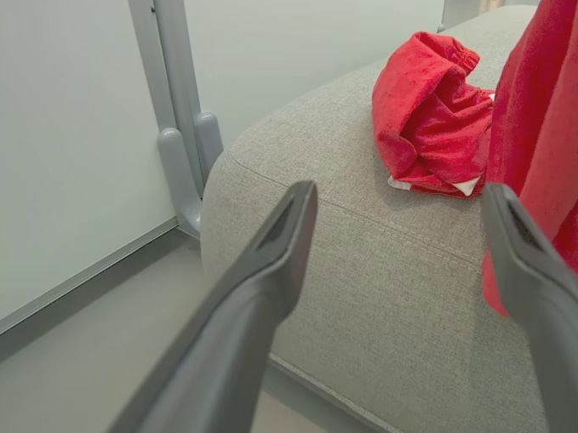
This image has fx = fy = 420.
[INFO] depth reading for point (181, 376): 7 centimetres
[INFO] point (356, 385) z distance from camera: 43 centimetres
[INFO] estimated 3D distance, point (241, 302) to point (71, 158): 64 centimetres
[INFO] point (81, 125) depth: 63 centimetres
